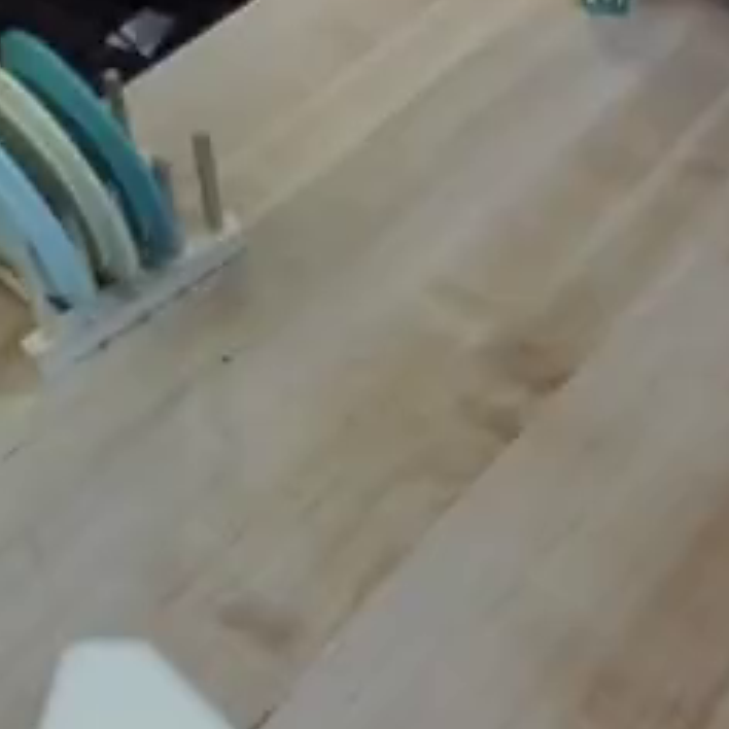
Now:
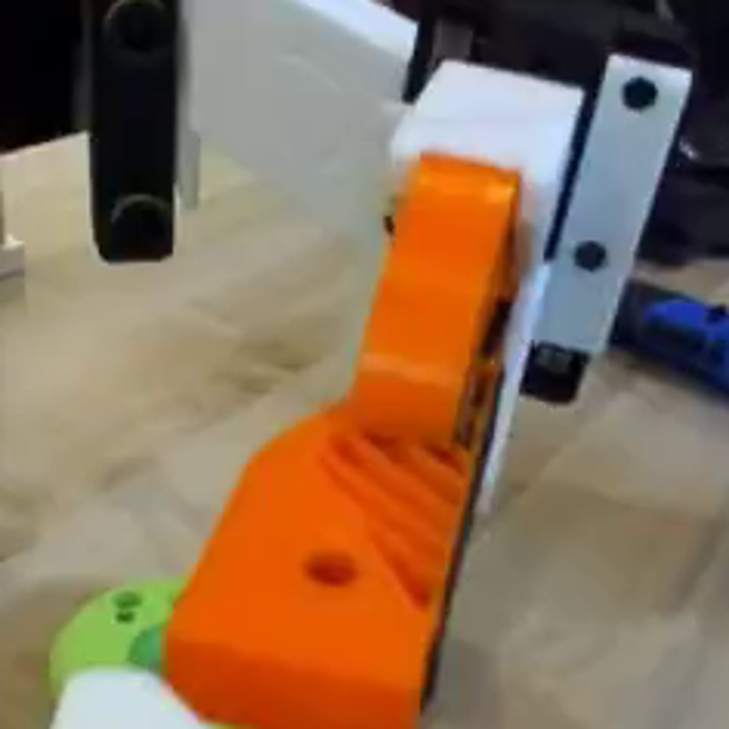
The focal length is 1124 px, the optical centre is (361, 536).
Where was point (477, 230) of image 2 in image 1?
out of view
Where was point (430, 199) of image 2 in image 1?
out of view
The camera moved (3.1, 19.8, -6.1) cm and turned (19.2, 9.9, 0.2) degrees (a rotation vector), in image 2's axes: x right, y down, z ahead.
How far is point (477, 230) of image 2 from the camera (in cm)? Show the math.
Same point in image 1: out of view, so can't triangulate
Depth by eye ≈ 18.4 cm
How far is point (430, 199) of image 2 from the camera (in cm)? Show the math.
Same point in image 1: out of view, so can't triangulate
Depth by eye ≈ 18.7 cm
